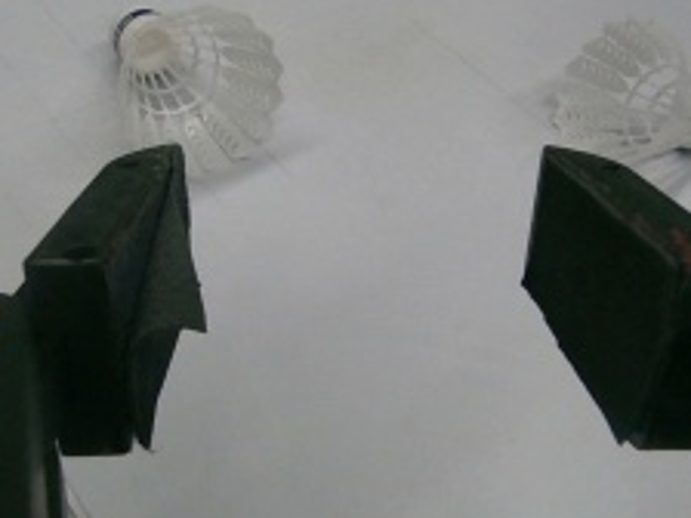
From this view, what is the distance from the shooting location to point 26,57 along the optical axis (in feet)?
0.885

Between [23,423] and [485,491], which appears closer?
[23,423]

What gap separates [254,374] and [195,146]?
99 mm

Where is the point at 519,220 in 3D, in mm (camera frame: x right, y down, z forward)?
(69, -16, 269)

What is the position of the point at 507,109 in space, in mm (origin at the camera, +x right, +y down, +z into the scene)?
(75, -69, 309)

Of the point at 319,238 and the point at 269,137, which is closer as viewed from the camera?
the point at 319,238

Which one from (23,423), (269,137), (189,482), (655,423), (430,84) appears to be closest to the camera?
(23,423)

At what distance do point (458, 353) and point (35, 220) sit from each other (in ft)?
0.493

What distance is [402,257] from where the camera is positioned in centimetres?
24.6

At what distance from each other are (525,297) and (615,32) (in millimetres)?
126

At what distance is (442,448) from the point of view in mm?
205

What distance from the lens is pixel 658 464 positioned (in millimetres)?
217

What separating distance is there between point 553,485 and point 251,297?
0.111 metres

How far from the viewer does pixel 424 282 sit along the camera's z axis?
24.1cm

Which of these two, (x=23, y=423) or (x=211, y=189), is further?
(x=211, y=189)

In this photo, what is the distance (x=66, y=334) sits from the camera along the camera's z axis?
0.077 metres

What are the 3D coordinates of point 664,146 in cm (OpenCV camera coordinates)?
(13.9, -4.9, 29.4)

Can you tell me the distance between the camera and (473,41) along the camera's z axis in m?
0.336

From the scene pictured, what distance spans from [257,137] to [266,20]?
0.281 feet

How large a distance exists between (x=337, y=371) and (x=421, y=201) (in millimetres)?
84

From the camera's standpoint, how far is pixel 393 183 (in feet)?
0.876

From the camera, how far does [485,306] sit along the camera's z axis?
24.0cm

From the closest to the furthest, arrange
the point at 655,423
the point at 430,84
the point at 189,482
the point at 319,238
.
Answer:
the point at 655,423
the point at 189,482
the point at 319,238
the point at 430,84
